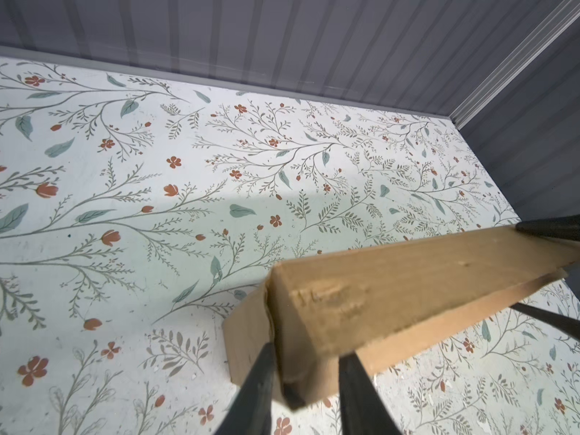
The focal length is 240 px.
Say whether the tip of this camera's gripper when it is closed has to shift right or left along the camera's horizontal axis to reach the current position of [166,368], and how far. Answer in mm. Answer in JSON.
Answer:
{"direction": "left", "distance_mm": 110}

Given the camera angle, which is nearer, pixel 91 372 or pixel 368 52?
pixel 91 372

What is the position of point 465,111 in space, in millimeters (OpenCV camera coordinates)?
(523, -295, 692)

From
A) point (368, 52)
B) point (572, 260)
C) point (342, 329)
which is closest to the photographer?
point (342, 329)

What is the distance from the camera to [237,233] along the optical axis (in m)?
0.30

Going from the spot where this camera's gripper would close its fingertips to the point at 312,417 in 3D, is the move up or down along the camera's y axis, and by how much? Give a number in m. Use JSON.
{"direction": "down", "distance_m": 0.127}

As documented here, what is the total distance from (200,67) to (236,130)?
0.467ft

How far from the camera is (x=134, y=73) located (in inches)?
14.38

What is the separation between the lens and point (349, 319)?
3.33 inches

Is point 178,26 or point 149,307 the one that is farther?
point 178,26

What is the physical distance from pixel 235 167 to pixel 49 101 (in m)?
0.21

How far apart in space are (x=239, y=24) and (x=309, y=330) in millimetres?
444

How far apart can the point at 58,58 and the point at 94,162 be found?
17.5 cm

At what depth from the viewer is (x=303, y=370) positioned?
0.08 metres

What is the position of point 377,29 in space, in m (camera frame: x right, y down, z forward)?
(0.163, -0.325, 0.441)

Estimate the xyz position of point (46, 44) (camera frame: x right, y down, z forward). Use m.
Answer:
(-0.323, -0.215, 0.348)

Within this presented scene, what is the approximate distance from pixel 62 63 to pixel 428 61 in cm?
65.2

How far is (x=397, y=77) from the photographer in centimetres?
54.6

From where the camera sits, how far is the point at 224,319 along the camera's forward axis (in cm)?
24.5

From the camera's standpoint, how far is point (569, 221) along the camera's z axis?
0.545ft

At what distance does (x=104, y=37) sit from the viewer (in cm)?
35.6

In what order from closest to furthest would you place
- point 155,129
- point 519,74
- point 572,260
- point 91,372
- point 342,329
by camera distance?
1. point 342,329
2. point 572,260
3. point 91,372
4. point 155,129
5. point 519,74

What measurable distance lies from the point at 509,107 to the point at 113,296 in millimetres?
897

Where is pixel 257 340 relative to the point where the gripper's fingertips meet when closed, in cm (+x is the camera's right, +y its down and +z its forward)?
(-2.1, 0.5, 2.5)

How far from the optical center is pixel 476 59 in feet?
1.84

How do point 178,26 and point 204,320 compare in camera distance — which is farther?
point 178,26

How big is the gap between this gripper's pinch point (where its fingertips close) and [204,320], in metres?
0.18
